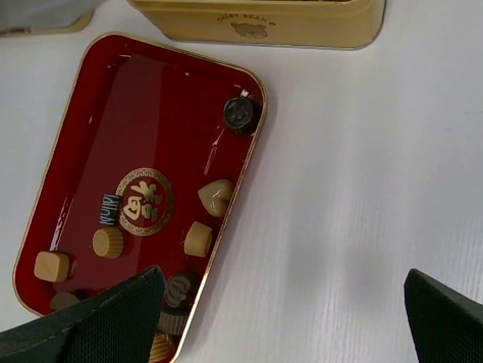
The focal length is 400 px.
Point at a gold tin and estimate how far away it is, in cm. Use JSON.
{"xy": [312, 23], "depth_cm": 25.9}
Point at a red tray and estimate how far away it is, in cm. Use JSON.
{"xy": [144, 120], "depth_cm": 32.6}
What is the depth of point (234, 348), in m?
0.30
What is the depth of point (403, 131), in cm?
27.6
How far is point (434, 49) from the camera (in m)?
0.27
